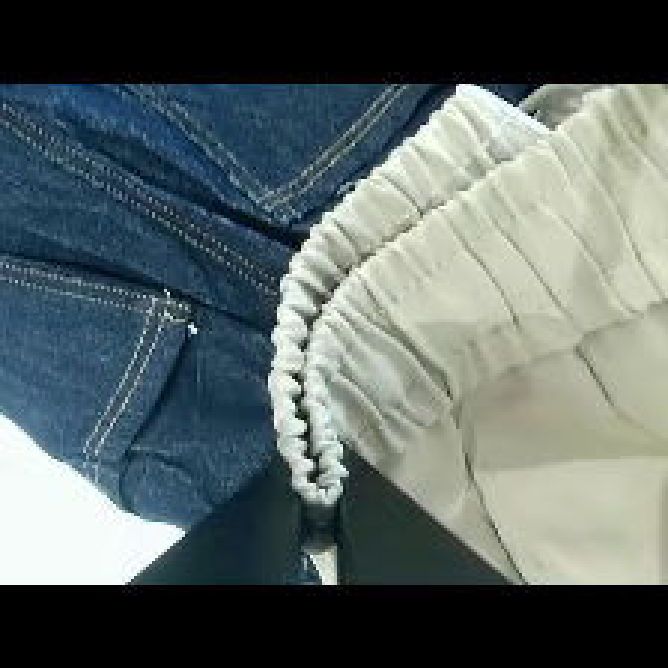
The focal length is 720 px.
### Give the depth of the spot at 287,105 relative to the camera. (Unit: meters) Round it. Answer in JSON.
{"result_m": 0.31}

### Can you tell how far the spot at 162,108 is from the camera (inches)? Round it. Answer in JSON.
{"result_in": 12}

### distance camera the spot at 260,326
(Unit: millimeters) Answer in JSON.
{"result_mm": 293}

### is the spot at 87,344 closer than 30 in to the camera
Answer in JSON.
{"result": true}

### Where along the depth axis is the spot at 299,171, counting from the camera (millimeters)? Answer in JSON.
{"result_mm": 298}

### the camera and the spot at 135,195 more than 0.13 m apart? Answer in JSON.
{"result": true}

